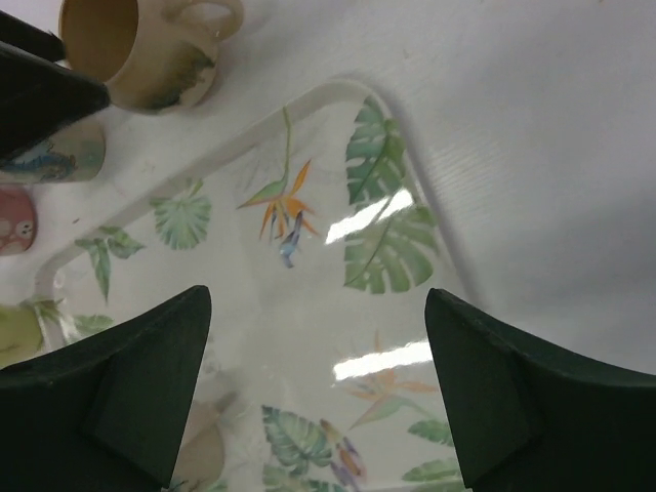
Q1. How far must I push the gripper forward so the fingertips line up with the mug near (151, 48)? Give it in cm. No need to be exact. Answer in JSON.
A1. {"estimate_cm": 20}

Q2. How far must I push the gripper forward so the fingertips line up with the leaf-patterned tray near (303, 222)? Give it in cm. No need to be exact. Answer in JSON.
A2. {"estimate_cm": 13}

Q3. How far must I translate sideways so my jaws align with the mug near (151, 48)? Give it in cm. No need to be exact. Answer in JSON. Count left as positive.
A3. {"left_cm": 12}

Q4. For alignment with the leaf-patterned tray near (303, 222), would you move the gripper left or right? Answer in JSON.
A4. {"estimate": "left"}

